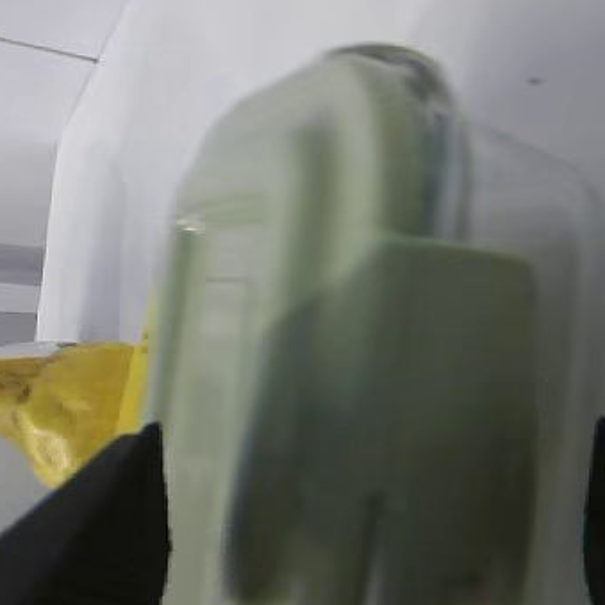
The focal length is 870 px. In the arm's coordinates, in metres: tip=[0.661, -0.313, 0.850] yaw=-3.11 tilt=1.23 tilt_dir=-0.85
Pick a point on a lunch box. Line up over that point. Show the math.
Lunch box: at (377, 341)
Spot straight below the gripper: (372, 475)
Error right in the picture ≈ 0.012 m
Error up in the picture ≈ 0.015 m
Picture right, in the arm's axes = (cos(yaw), sin(yaw)) = (cos(-3.11), sin(-3.11)) = (-1.000, -0.032)
Picture up, in the arm's axes = (-sin(yaw), cos(yaw)) = (0.032, -1.000)
Move = error right × picture right + error up × picture up = 0.012 × (-1.000, -0.032) + 0.015 × (0.032, -1.000) = (-0.012, -0.015) m
Goal = tip + move = (0.661, -0.313) + (-0.012, -0.015) = (0.649, -0.328) m
Distance to move = √((-0.012)² + (-0.015)²) = 0.019 m
Lined up to begin with (within 0.02 m)? 0.019 < 0.02, so yes
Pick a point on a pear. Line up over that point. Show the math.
Pear: at (47, 395)
Spot straight below the gripper: (372, 475)
Error right in the picture ≈ -0.276 m
Error up in the picture ≈ 0.081 m
Picture right, in the arm's axes = (cos(yaw), sin(yaw)) = (cos(-3.11), sin(-3.11)) = (-1.000, -0.032)
Picture up, in the arm's axes = (-sin(yaw), cos(yaw)) = (0.032, -1.000)
Move = error right × picture right + error up × picture up = -0.276 × (-1.000, -0.032) + 0.081 × (0.032, -1.000) = (0.279, -0.072) m
Goal = tip + move = (0.661, -0.313) + (0.279, -0.072) = (0.940, -0.385) m
Distance to move = √(0.279² + (-0.072)²) = 0.288 m
Lined up to begin with (within 0.02 m)? 0.288 ≥ 0.02, so no
